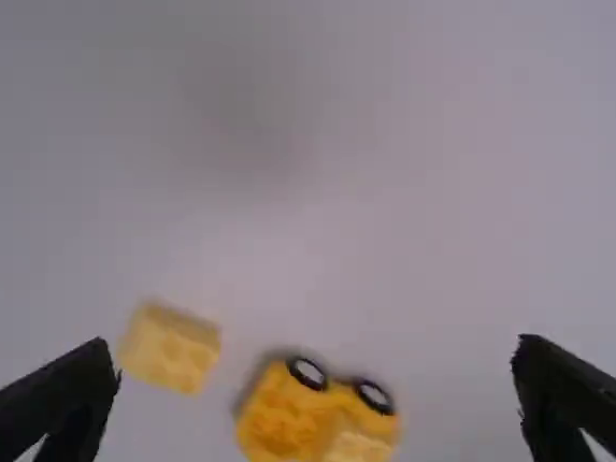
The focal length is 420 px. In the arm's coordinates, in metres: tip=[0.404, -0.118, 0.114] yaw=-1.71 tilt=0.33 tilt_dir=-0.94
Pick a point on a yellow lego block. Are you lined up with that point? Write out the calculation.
Yellow lego block: pixel (170, 348)
Spot straight below the gripper: (253, 214)
Error right in the picture ≈ -0.047 m
Error up in the picture ≈ -0.066 m
Picture right, in the arm's axes = (cos(yaw), sin(yaw)) = (cos(-1.71), sin(-1.71)) = (-0.139, -0.990)
Picture up, in the arm's axes = (-sin(yaw), cos(yaw)) = (0.990, -0.139)
Move = error right × picture right + error up × picture up = -0.047 × (-0.139, -0.990) + (-0.066) × (0.990, -0.139) = (-0.059, 0.056) m
Goal = tip + move = (0.404, -0.118) + (-0.059, 0.056) = (0.345, -0.062) m
Length of the move = √((-0.059)² + 0.056²) = 0.081 m
Lined up (within 0.02 m)? 0.081 ≥ 0.02, so no
